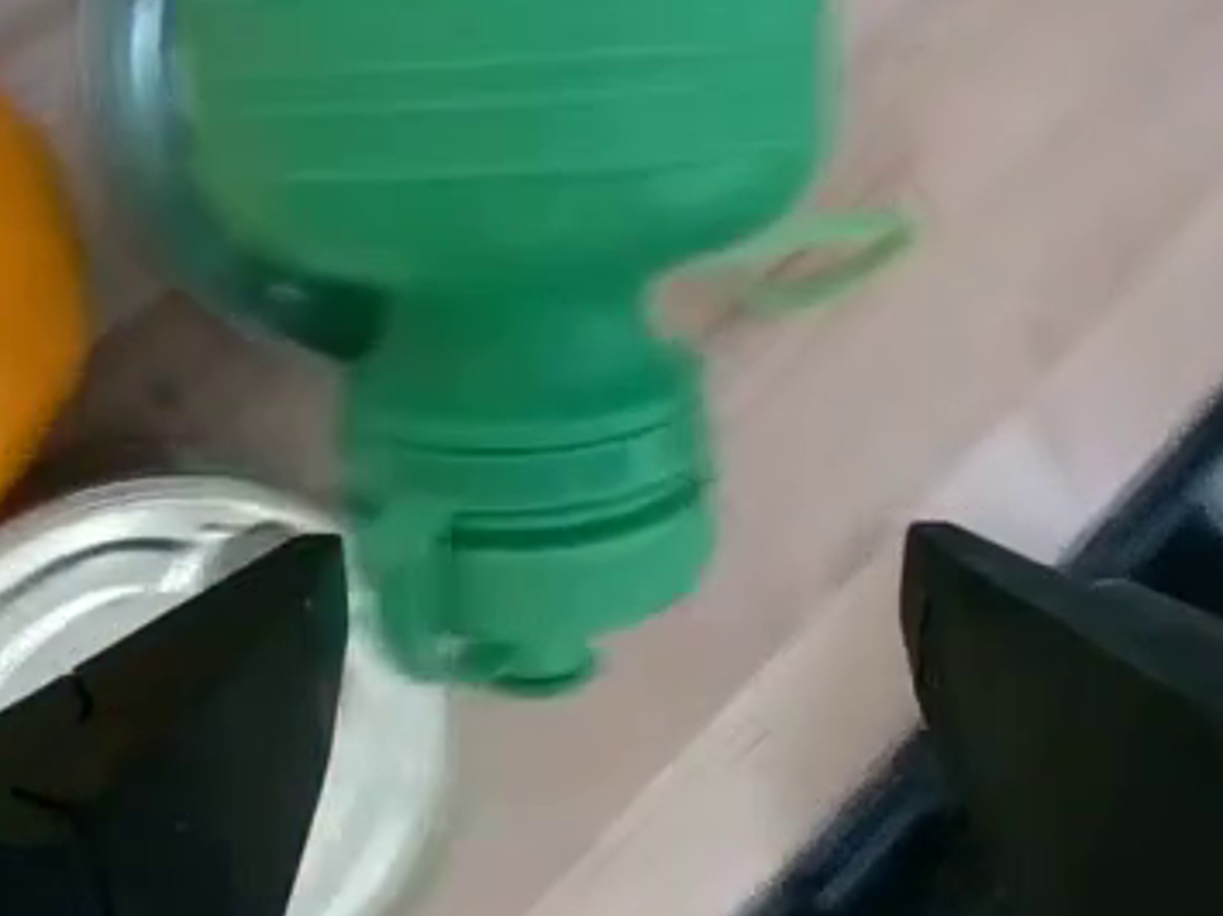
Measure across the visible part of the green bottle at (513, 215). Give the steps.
Actual span ≈ 5.4 cm
Edge pixels: (218, 215), (776, 215)
Span in the image = 776 - 218 = 558 px
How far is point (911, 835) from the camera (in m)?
0.26
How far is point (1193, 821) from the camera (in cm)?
6.7
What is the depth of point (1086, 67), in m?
0.25
